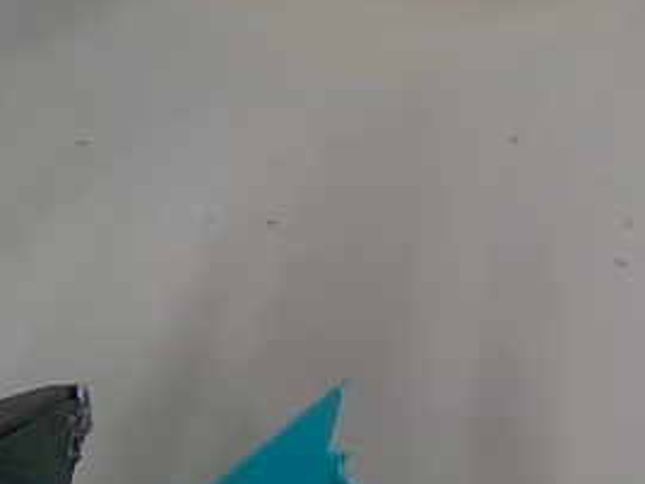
Please tell me the depth of the spot at (239, 189) as seen from the camera. Measure in centimetres. Round it. Reply in plain English.
Depth: 30 cm.

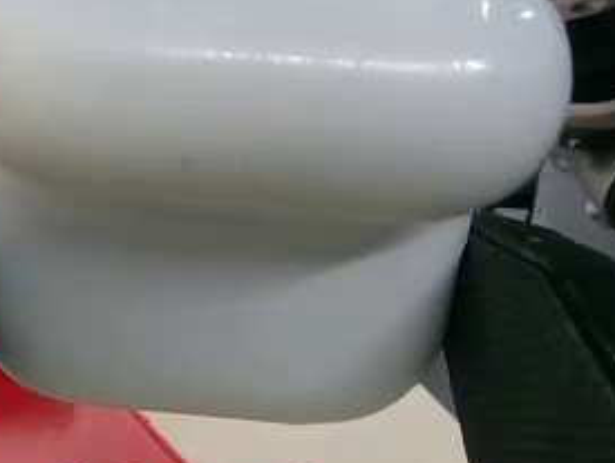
Please tell me the depth of the spot at (432, 312) as seen from the camera. Measure in centimetres. Round it. Reply in plain English.
Depth: 9 cm.

